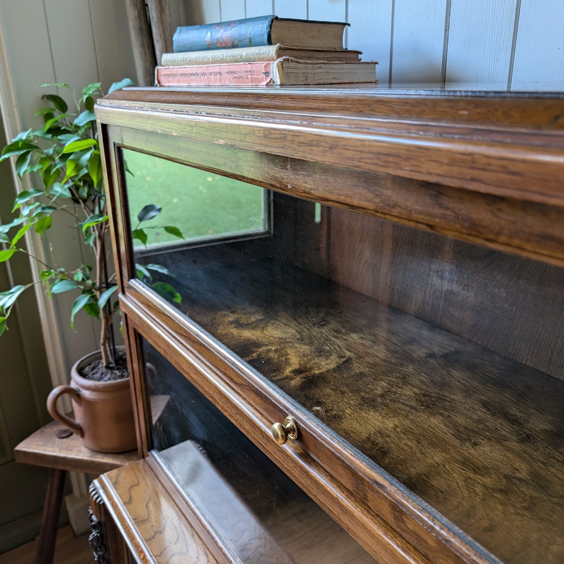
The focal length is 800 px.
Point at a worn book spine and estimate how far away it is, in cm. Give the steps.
Position in the image: (219, 75)
Edges: (155, 77), (278, 73)
Size in the image = sqrt((278 - 155)^2 + (77 - 73)^2) = 123 px
Physical size: about 13.2 cm
Distance from the camera = focal length * physical size / size in the image = 800 * 13.2 / 123 = 85.9 cm
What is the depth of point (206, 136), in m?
0.751
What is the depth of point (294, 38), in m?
0.829
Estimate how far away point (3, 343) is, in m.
1.504
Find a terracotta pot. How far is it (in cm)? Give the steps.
Position in the image: (97, 410)
Edges: (70, 371), (130, 450)
Size in the image = sqrt((130 - 70)^2 + (450 - 371)^2) = 99 px
Physical size: about 16.3 cm
Distance from the camera = focal length * physical size / size in the image = 800 * 16.3 / 99 = 131.7 cm
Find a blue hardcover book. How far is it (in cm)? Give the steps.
Position in the image: (259, 34)
Edges: (173, 38), (342, 32)
Size in the image = sqrt((342 - 173)^2 + (38 - 32)^2) = 169 px
Physical size: about 18.1 cm
Distance from the camera = focal length * physical size / size in the image = 800 * 18.1 / 169 = 85.7 cm
